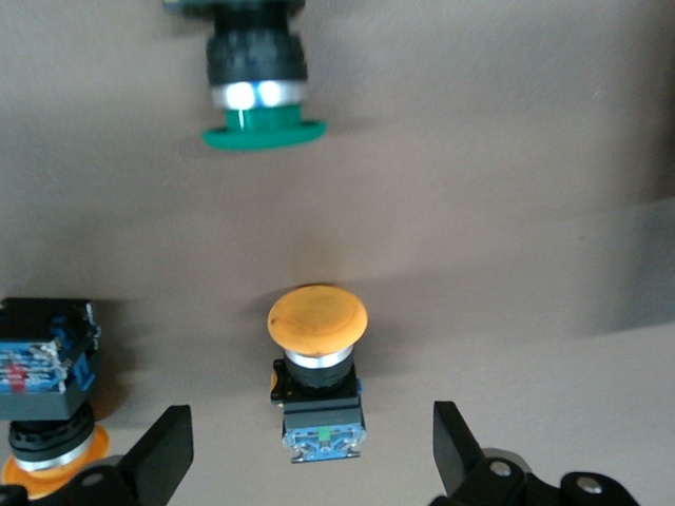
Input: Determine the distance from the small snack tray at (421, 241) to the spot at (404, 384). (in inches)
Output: I can't answer that: there isn't a small snack tray in the photo.
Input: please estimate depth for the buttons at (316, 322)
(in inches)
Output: 6.2 inches or so.
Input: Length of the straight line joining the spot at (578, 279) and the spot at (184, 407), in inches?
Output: Close to 7.0 inches.
